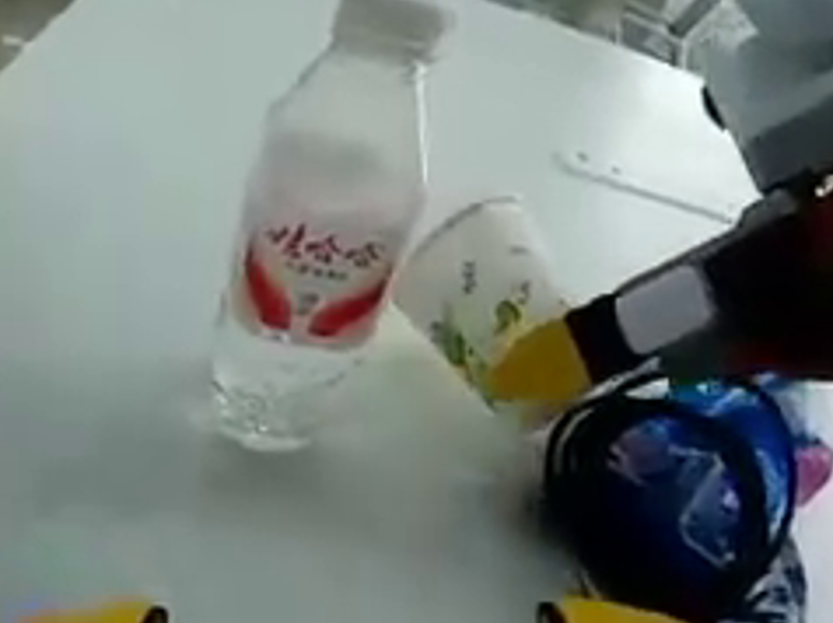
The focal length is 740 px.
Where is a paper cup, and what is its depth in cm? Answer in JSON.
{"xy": [477, 285], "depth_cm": 28.6}
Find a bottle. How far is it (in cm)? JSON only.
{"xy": [337, 190], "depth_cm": 21.2}
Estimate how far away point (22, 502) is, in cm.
22.8
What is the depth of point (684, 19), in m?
2.776
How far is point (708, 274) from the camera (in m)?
0.210
